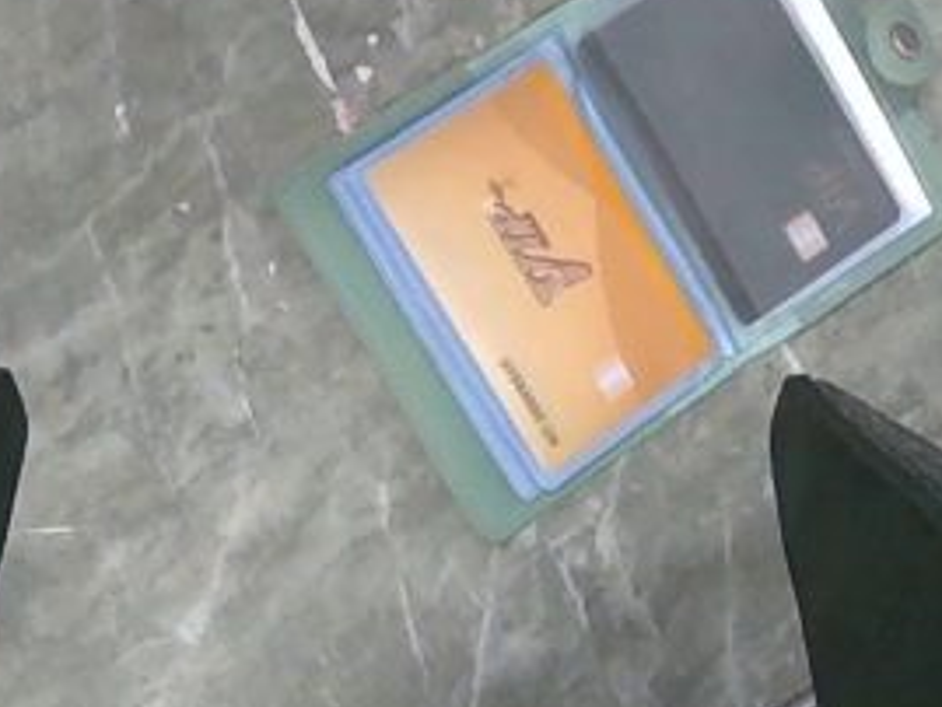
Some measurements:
Splitting the image down the middle, would the left piece hold less or more of the dark credit card located at (712, 85) than the right piece?
A. more
B. less
-> B
Which way should the gripper drift, right or left, to steer clear of the dark credit card located at (712, 85)?
A. left
B. right
-> A
